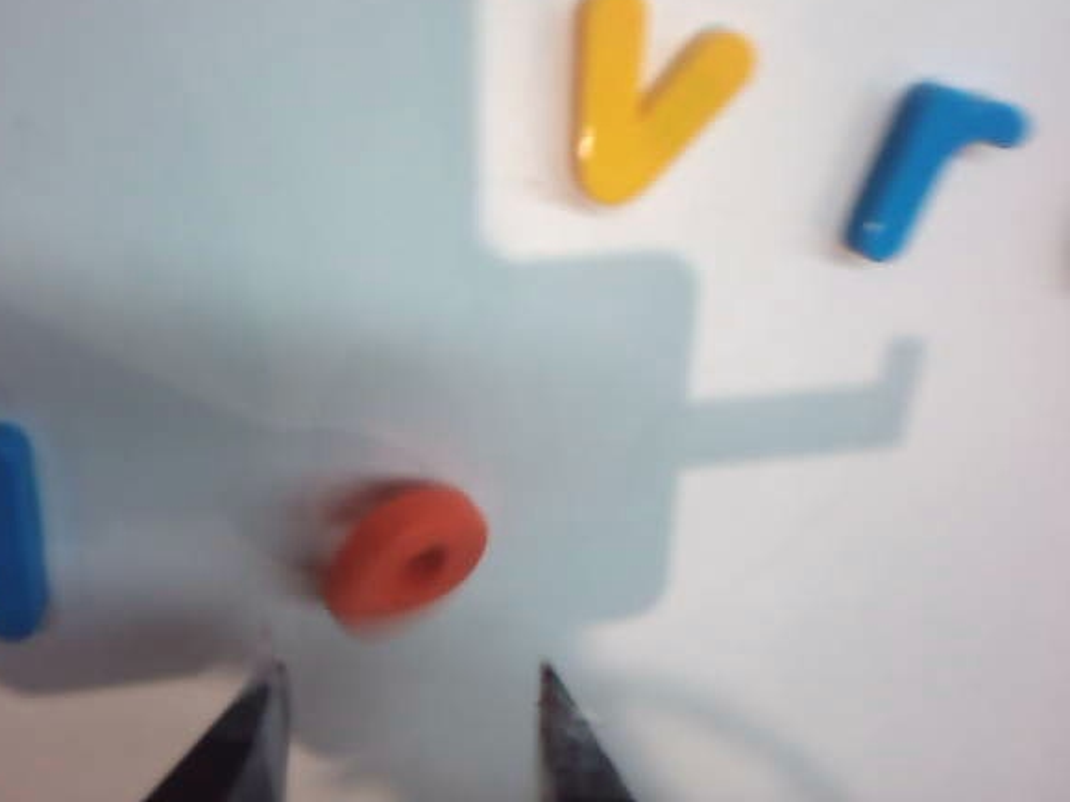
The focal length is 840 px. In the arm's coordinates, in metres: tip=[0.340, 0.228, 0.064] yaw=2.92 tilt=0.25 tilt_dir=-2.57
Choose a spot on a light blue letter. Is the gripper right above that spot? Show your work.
Light blue letter: pixel (923, 163)
Going straight down, the gripper lands at: (395, 529)
Error right in the picture: about 0.071 m
Error up in the picture: about 0.053 m
Picture right, in the arm's axes = (cos(yaw), sin(yaw)) = (cos(2.92), sin(2.92)) = (-0.976, 0.220)
Picture up, in the arm's axes = (-sin(yaw), cos(yaw)) = (-0.220, -0.976)
Move = error right * picture right + error up * picture up = 0.071 * (-0.976, 0.220) + 0.053 * (-0.220, -0.976) = (-0.081, -0.036) m
Goal = tip + move = (0.340, 0.228) + (-0.081, -0.036) = (0.259, 0.192) m
Length of the move = sqrt((-0.081)^2 + (-0.036)^2) = 0.089 m
Lined up (within 0.02 m)? 0.089 >= 0.02, so no
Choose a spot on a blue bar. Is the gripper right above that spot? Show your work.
Blue bar: pixel (2, 529)
Going straight down, the gripper lands at: (395, 529)
Error right in the picture: about -0.053 m
Error up in the picture: about 0.006 m
Picture right, in the arm's axes = (cos(yaw), sin(yaw)) = (cos(2.92), sin(2.92)) = (-0.976, 0.220)
Picture up, in the arm's axes = (-sin(yaw), cos(yaw)) = (-0.220, -0.976)
Move = error right * picture right + error up * picture up = -0.053 * (-0.976, 0.220) + 0.006 * (-0.220, -0.976) = (0.050, -0.018) m
Goal = tip + move = (0.340, 0.228) + (0.050, -0.018) = (0.390, 0.210) m
Length of the move = sqrt(0.050^2 + (-0.018)^2) = 0.053 m
Lined up (within 0.02 m)? 0.053 >= 0.02, so no
